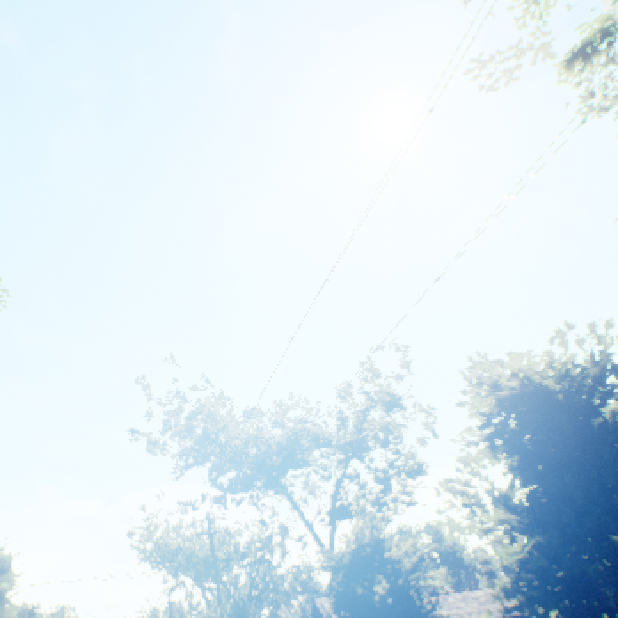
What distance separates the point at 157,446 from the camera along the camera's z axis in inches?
1413

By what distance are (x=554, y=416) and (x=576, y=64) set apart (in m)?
5.85

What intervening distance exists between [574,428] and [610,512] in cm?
111

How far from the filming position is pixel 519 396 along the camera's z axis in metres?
8.07

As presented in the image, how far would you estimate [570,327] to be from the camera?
9008 millimetres

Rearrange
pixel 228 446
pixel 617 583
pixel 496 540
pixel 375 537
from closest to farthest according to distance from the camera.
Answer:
pixel 617 583 < pixel 496 540 < pixel 375 537 < pixel 228 446

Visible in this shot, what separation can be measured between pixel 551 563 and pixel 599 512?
902mm

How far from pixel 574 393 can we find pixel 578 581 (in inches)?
94.5

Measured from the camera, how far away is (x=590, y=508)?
709cm

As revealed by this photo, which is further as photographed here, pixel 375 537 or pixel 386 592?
pixel 375 537

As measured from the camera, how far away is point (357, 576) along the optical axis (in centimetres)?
1374

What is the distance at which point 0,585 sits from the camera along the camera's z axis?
116ft

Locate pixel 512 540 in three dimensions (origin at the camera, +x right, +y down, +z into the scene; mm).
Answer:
(2651, 3127, 7573)

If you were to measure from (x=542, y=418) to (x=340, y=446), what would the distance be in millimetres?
28413

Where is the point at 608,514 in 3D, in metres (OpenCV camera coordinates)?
(3.65, 2.62, 7.32)

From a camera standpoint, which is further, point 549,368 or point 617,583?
point 549,368

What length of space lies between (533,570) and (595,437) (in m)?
1.98

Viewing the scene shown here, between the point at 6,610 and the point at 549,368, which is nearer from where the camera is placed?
the point at 549,368

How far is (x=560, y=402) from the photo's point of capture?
7.62 metres

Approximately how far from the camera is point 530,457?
8.16 meters

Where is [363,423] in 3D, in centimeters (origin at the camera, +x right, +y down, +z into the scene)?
(329, 763, 3662)

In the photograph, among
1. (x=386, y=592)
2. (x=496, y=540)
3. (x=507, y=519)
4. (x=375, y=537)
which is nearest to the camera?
(x=507, y=519)

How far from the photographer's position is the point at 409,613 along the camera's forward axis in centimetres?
1237
